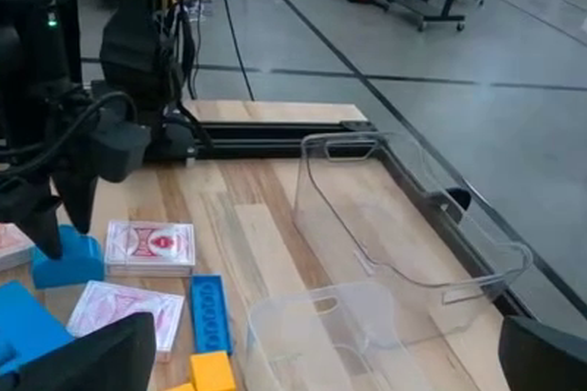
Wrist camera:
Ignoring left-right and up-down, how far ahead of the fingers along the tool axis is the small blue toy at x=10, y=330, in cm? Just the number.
24.3
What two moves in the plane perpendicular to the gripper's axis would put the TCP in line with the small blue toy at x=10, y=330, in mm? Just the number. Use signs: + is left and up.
(234, -139)
